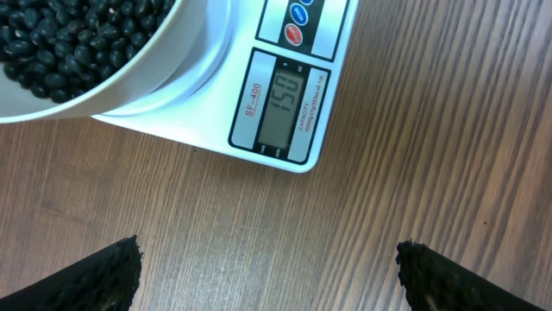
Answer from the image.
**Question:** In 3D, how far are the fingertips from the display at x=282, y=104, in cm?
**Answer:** It's 11.5 cm.

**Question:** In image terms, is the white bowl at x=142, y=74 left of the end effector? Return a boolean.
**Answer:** True

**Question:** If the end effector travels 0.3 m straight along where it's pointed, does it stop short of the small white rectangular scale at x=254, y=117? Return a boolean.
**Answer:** False

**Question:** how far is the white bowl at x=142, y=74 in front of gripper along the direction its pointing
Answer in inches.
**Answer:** 1.8 in ahead.

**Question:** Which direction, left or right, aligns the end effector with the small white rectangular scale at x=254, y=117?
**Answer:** Left.

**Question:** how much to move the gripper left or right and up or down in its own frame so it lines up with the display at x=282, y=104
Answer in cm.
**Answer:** Move the gripper 0.4 cm to the right and 2.0 cm up.

